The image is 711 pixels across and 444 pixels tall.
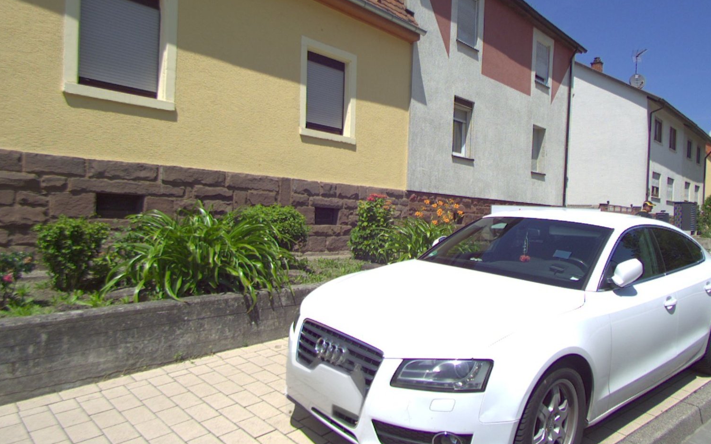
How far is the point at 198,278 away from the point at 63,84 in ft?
10.4

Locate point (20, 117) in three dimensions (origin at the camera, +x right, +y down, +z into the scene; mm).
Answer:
(-3894, -1177, 5620)

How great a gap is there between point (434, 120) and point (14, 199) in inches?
321

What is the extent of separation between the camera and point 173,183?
22.4 ft

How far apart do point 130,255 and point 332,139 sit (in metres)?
4.69

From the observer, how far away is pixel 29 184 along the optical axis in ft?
18.5

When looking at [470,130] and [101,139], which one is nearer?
[101,139]

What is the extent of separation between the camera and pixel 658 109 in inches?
960

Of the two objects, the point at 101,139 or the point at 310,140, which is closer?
the point at 101,139

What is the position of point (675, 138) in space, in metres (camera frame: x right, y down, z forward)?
(19.42, -4.89, 27.83)

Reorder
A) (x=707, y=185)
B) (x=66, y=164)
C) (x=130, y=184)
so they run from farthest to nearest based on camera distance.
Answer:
(x=707, y=185) → (x=130, y=184) → (x=66, y=164)

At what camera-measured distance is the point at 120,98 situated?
6.31 meters

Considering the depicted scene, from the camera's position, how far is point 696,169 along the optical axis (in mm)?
31529

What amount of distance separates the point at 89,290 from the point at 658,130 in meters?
28.2

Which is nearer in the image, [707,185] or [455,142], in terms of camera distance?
[455,142]

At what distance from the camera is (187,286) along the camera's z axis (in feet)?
15.4

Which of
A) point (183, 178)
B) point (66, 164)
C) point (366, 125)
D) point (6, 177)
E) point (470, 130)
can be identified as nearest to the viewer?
point (6, 177)

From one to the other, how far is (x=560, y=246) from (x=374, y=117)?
236 inches

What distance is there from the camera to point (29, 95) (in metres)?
5.66

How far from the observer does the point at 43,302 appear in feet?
14.9

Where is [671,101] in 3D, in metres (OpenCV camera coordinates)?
(16.09, -5.90, 23.33)

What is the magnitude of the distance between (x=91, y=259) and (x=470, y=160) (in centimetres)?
893

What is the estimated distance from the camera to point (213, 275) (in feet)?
16.4
